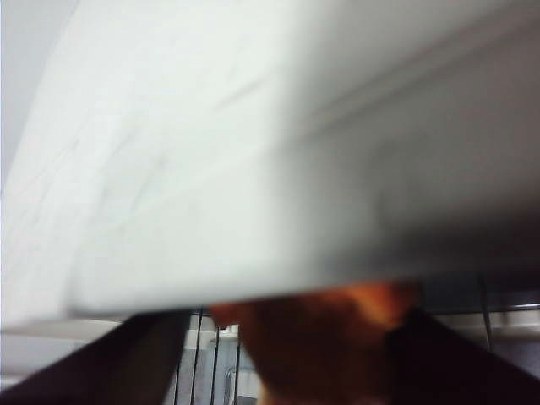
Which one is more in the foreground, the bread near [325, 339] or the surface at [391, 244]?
the surface at [391, 244]
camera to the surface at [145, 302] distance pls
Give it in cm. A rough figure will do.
8 cm
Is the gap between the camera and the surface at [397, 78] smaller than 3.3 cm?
nope
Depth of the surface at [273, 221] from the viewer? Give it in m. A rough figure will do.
0.07 m
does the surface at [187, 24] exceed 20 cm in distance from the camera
nope
